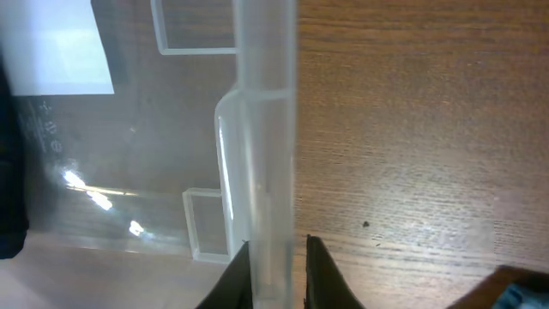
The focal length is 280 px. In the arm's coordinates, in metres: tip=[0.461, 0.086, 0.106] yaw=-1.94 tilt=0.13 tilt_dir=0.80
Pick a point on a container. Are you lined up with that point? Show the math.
Container: pixel (153, 81)
Spot straight below the gripper: (291, 144)
Error right in the picture ≈ -0.099 m
Error up in the picture ≈ 0.042 m
Picture right, in the arm's axes = (cos(yaw), sin(yaw)) = (cos(-1.94), sin(-1.94)) = (-0.361, -0.933)
Picture up, in the arm's axes = (-sin(yaw), cos(yaw)) = (0.933, -0.361)
Move = error right · picture right + error up · picture up = -0.099 · (-0.361, -0.933) + 0.042 · (0.933, -0.361) = (0.075, 0.077) m
Goal = tip + move = (0.461, 0.086) + (0.075, 0.077) = (0.536, 0.163) m
Length of the move = √(0.075² + 0.077²) = 0.107 m
Lined up (within 0.02 m)? 0.107 ≥ 0.02, so no
